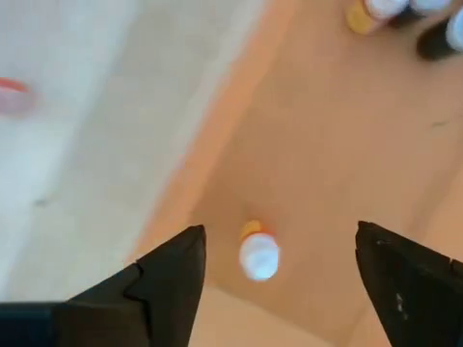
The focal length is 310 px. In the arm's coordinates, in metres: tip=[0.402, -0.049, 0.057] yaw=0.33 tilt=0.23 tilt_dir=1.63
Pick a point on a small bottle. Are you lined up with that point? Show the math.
Small bottle: at (457, 35)
Spot straight below the gripper: (261, 196)
Error right in the picture ≈ 0.077 m
Error up in the picture ≈ 0.075 m
Picture right, in the arm's axes = (cos(yaw), sin(yaw)) = (cos(0.33), sin(0.33)) = (0.946, 0.324)
Picture up, in the arm's axes = (-sin(yaw), cos(yaw)) = (-0.324, 0.946)
Move = error right × picture right + error up × picture up = 0.077 × (0.946, 0.324) + 0.075 × (-0.324, 0.946) = (0.049, 0.096) m
New position = tip + move = (0.402, -0.049) + (0.049, 0.096) = (0.451, 0.047) m
Length of the move = √(0.049² + 0.096²) = 0.108 m
Lined up (within 0.02 m)? 0.108 ≥ 0.02, so no
